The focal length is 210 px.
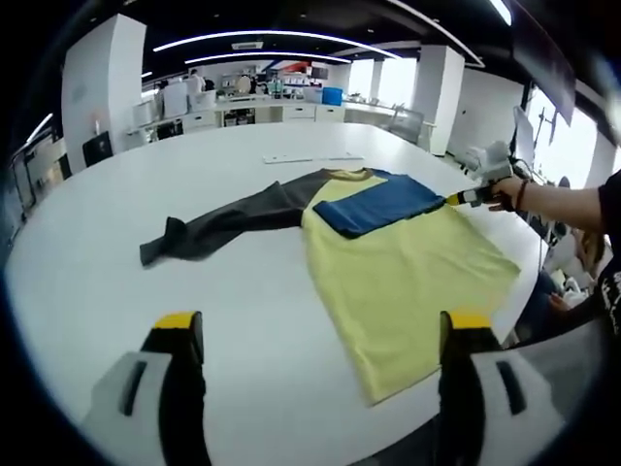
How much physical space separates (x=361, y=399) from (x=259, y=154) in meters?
0.608

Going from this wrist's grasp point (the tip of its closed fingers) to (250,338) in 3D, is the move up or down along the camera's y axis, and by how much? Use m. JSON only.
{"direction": "down", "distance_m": 0.056}

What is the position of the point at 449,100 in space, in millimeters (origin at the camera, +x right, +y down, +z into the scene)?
(2652, -2633, 2909)

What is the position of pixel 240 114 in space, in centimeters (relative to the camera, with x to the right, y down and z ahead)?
(-187.0, -274.7, 404.2)

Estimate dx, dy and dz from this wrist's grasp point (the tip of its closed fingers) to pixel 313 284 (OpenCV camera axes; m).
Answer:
(-0.004, 0.014, 0.111)

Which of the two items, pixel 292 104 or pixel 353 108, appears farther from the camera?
pixel 353 108

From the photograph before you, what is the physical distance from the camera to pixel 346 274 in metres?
0.250

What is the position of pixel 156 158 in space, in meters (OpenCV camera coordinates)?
(-0.626, -0.275, 0.570)

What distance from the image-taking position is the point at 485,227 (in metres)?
0.367

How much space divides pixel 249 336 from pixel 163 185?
46.1 cm

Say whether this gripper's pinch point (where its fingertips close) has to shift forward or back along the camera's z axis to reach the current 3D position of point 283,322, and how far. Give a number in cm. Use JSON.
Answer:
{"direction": "forward", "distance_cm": 6.9}

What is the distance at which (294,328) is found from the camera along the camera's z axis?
0.620 ft

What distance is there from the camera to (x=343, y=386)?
14.3 cm

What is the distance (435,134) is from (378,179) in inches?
160.06

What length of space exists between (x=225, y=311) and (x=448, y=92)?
4.683 meters

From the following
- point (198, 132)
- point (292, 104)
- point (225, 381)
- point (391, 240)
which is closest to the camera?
point (225, 381)

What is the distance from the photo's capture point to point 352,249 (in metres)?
0.286

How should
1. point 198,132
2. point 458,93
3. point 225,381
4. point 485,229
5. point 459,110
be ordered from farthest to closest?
point 459,110
point 458,93
point 198,132
point 485,229
point 225,381

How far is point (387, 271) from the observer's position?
25.9 centimetres

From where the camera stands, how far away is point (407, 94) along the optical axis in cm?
410.4

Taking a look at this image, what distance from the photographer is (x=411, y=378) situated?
0.479 ft

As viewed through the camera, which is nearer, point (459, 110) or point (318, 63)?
point (459, 110)

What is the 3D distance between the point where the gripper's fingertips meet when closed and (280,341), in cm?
8.5

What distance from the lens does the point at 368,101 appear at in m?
4.519

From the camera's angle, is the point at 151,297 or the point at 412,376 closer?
the point at 412,376

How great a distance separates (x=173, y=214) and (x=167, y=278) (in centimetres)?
16.5

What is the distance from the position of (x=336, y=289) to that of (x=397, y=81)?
6126 mm
